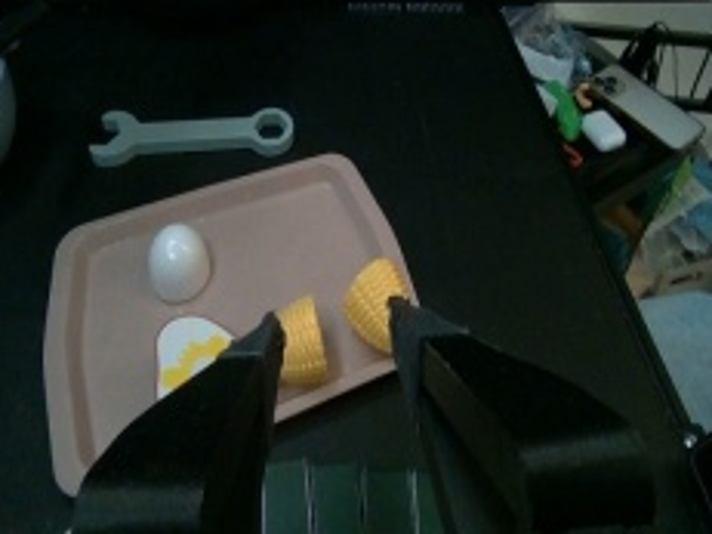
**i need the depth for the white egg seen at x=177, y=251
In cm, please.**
Approximately 30.5 centimetres.

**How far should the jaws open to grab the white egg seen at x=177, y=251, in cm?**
Approximately 3.8 centimetres.

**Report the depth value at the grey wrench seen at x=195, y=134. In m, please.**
Approximately 0.388 metres.

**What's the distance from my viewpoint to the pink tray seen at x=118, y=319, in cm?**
Approximately 30.4 centimetres.

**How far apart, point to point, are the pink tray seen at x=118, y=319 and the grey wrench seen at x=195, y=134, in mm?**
Approximately 136 millimetres.

